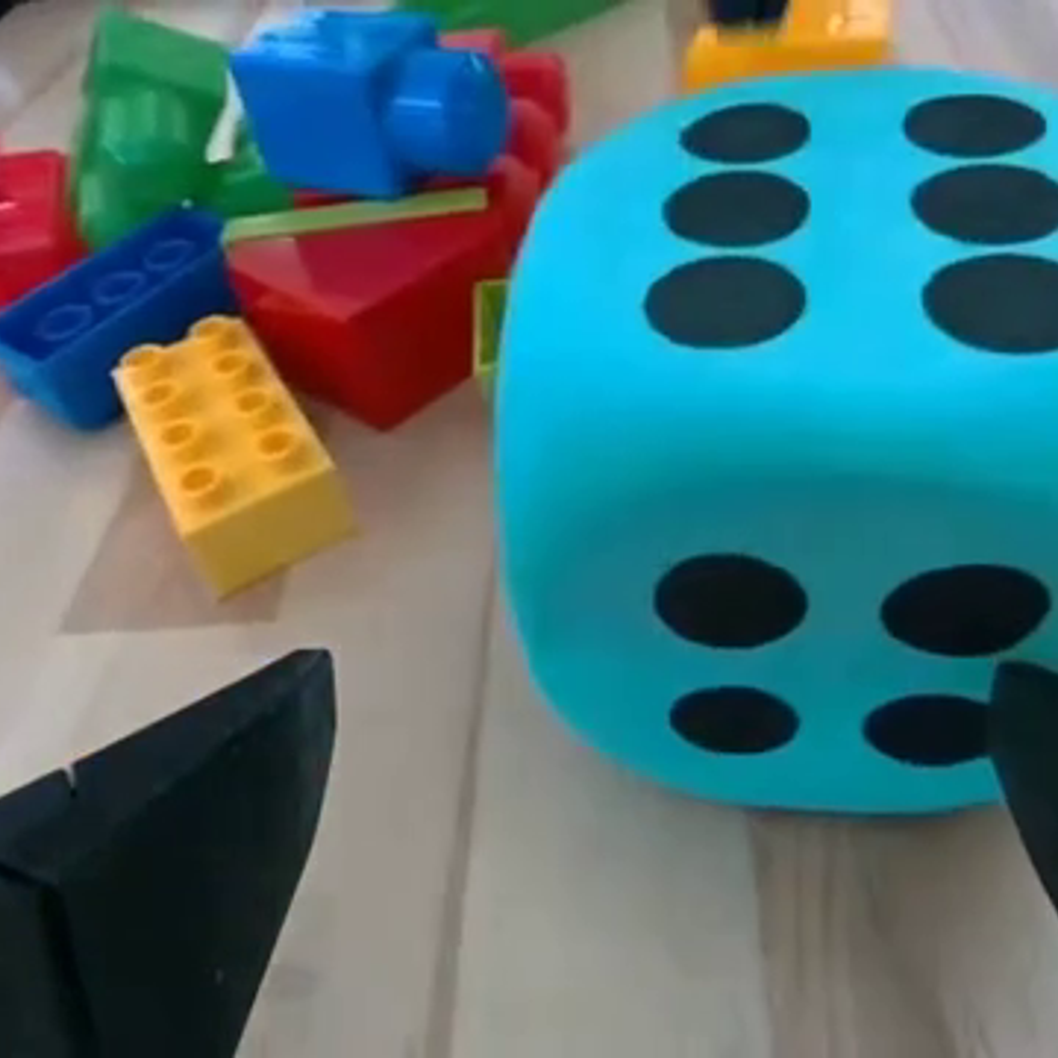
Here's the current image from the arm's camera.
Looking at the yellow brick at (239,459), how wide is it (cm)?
3.1 centimetres
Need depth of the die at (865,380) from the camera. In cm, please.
9.1 centimetres
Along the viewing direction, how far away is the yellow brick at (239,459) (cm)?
18.9 centimetres
